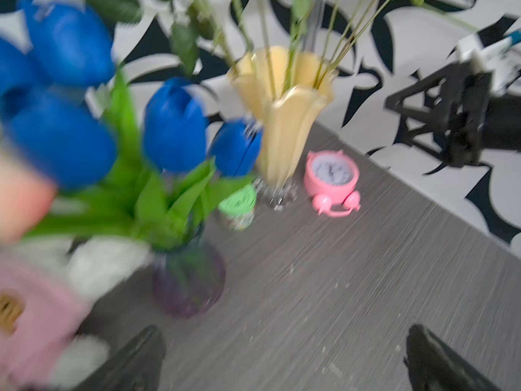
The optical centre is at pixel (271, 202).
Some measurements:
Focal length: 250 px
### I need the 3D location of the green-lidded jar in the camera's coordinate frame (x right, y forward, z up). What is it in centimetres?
(-6.9, 40.5, -1.8)

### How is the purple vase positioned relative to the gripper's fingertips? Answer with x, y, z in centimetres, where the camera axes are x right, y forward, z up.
(-10.5, 18.9, -2.7)

